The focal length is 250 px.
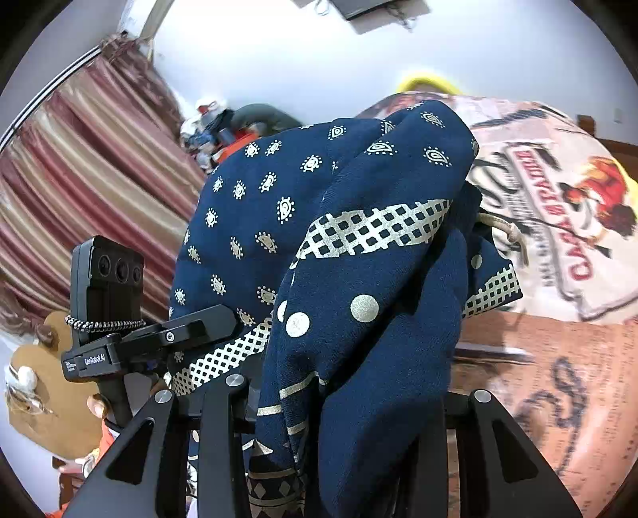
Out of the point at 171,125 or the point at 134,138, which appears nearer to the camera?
the point at 134,138

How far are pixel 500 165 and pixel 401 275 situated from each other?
15.37 inches

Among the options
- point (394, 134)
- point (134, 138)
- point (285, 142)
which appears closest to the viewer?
point (394, 134)

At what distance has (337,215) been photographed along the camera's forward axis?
75 millimetres

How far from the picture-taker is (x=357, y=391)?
6.2 centimetres

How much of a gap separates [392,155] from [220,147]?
6.053 ft

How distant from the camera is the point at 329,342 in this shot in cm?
6.5

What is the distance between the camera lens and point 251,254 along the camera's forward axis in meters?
0.116

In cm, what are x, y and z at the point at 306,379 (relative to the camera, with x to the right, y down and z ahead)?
(-0.4, 3.2, 6.7)

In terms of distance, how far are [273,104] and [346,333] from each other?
181.8cm

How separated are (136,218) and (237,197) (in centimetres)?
175.1

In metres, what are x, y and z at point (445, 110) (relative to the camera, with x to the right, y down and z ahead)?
(0.059, -0.076, 0.088)

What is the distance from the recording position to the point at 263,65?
1135 mm

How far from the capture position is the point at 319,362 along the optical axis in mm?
66

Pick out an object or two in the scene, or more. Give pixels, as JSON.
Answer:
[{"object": "printed bedspread", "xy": [558, 207]}]

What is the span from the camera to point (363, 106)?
124.8 centimetres

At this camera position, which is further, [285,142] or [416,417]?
[285,142]

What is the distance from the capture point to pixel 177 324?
12.7 centimetres
